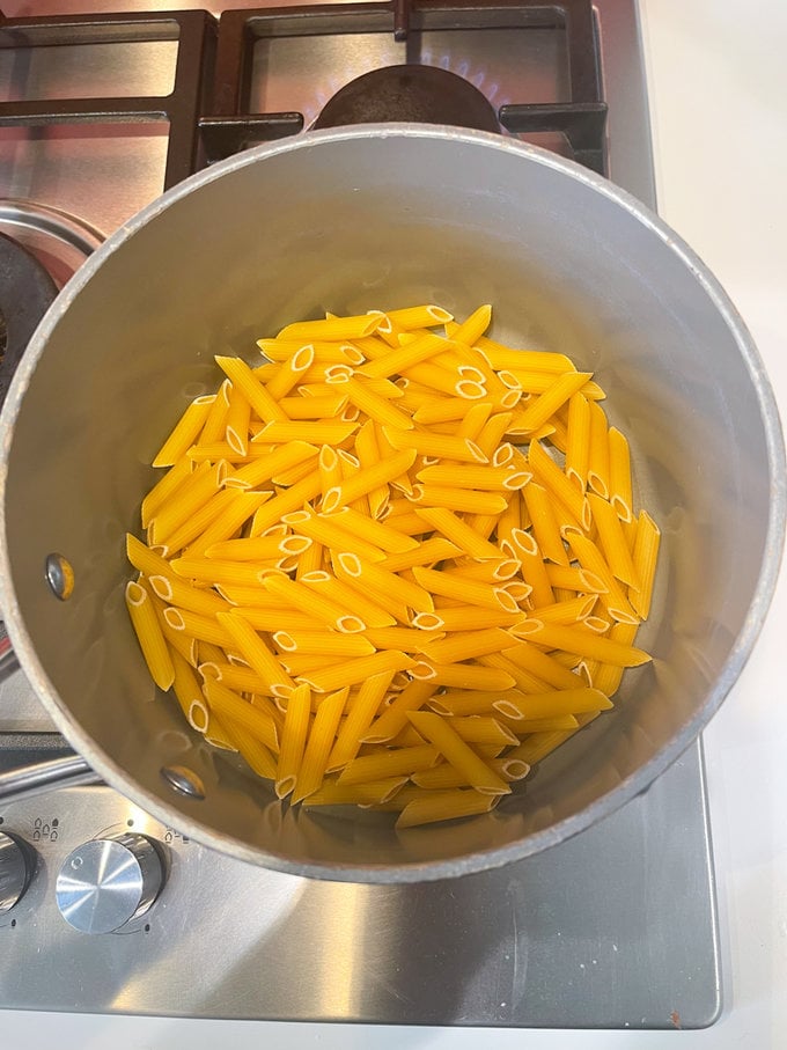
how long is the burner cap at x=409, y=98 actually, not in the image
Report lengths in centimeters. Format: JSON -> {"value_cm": 6.9}
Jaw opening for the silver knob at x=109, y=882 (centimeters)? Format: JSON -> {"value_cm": 4.1}
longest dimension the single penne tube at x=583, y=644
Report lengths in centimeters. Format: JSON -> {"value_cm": 5.1}
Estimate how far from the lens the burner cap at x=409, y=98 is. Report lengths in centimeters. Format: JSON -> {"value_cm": 49.9}
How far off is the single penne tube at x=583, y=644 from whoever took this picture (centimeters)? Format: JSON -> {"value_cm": 45.2}
